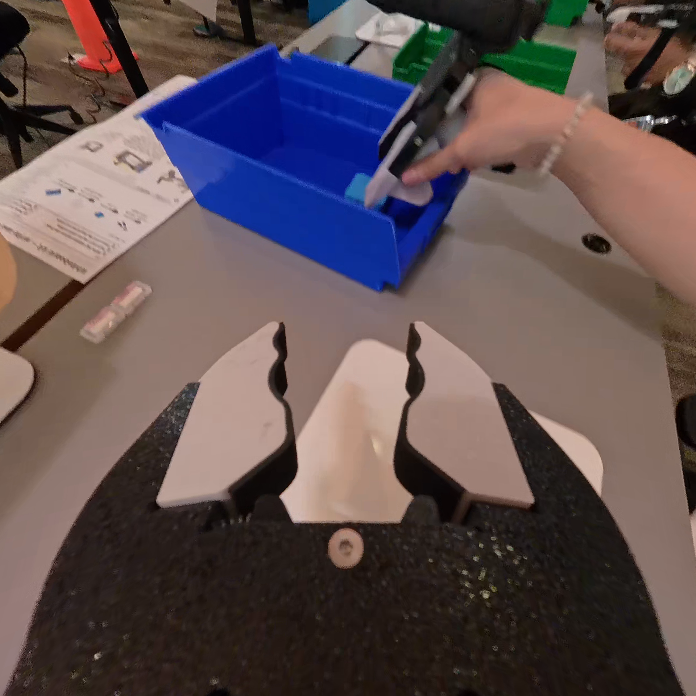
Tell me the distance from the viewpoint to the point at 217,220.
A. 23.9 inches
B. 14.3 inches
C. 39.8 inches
B
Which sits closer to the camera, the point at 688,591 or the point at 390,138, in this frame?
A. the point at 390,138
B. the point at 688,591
B
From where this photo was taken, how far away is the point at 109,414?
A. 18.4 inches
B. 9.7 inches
B
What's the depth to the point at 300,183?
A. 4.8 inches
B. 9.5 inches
B
